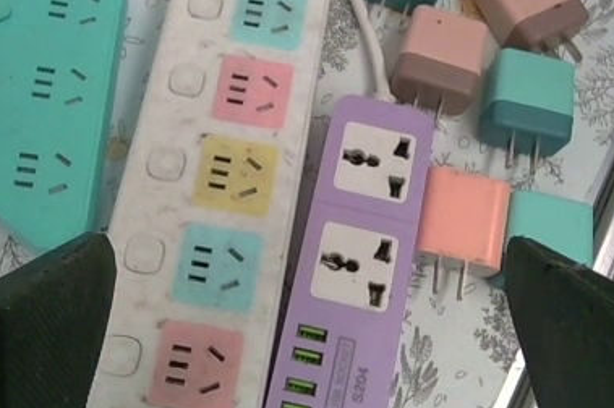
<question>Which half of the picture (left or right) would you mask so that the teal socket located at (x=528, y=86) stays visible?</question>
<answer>left</answer>
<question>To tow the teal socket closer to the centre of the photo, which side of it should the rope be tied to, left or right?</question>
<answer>left</answer>
